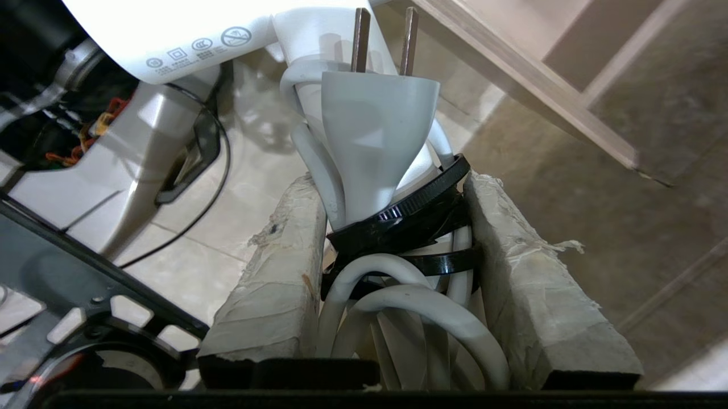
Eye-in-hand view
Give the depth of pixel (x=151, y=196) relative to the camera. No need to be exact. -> around 61 centimeters
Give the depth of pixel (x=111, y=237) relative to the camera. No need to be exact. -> around 61 centimeters
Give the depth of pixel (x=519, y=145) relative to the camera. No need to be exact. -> around 68 centimeters
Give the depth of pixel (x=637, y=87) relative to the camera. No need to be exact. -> around 50 centimeters
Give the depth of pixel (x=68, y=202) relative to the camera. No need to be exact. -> around 56 centimeters
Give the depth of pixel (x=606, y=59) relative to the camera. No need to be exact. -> around 39 centimeters
